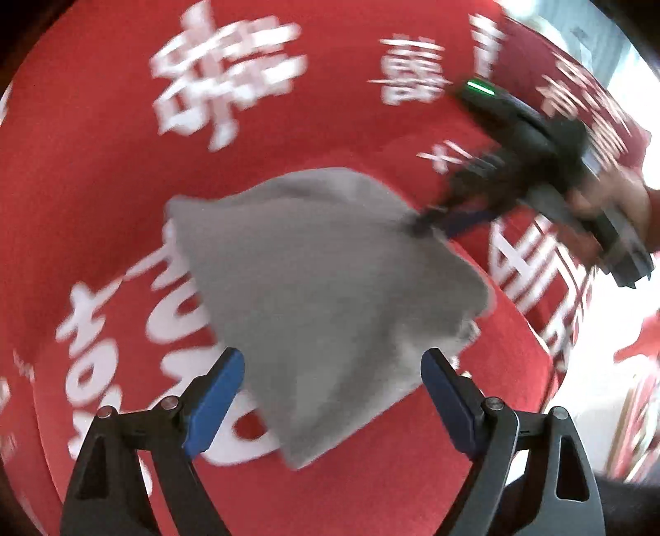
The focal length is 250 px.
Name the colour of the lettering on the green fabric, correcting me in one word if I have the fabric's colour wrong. Red
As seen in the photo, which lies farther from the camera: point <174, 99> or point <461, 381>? Point <174, 99>
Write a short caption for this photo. A grey cloth lies on a red surface with white lettering, between the jaws of a gripper.
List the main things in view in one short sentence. There is a grey cloth, red fabric with white characters, a dark gripper with two jaws, and another dark device by a hand.
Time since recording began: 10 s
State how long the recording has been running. 10 seconds
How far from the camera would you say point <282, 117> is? 29.7 centimetres
